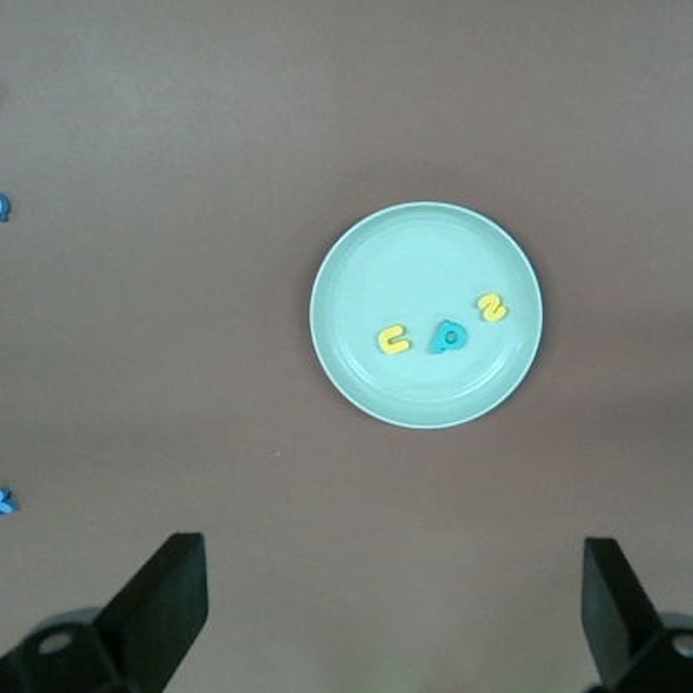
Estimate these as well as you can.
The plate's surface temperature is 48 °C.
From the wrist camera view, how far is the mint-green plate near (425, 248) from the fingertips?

40.7 centimeters

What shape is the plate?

The plate is round.

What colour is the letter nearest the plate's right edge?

It is yellow.

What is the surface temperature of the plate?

48 °C

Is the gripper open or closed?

Open

